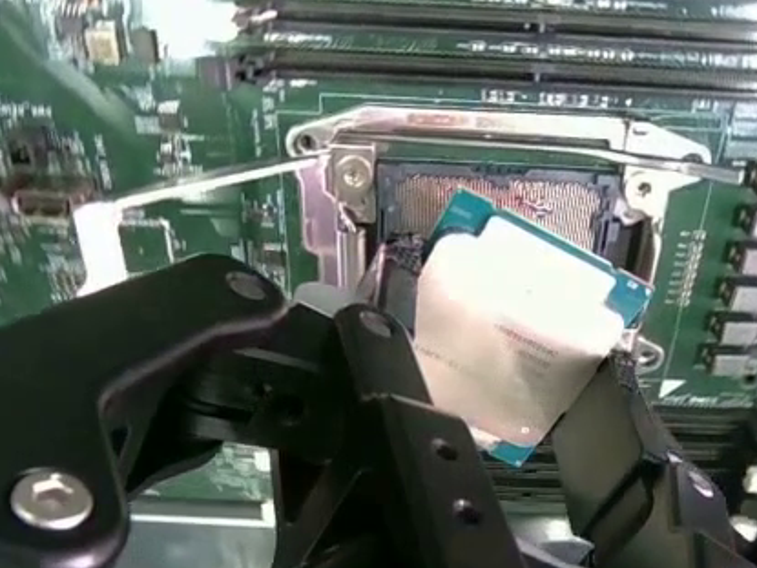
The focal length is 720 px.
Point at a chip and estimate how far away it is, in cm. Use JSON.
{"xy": [531, 315], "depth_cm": 14.6}
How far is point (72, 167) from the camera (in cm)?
17.8
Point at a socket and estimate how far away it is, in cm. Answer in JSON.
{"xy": [544, 196], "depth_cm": 17.8}
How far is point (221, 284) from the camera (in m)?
0.104
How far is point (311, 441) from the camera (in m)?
0.111
